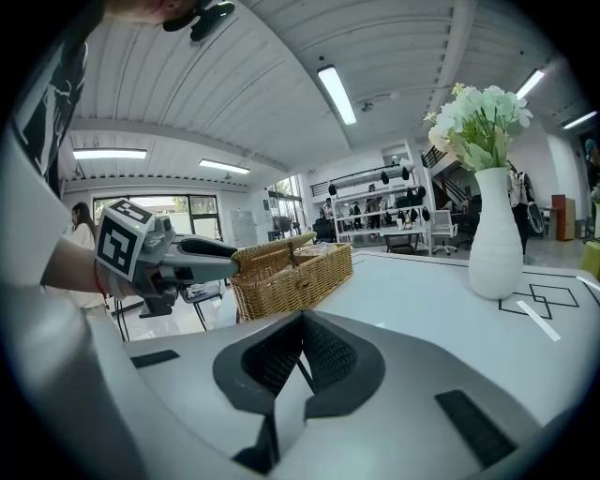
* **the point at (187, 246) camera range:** 0.18 metres
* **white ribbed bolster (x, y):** no white ribbed bolster visible
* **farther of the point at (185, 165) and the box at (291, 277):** the point at (185, 165)
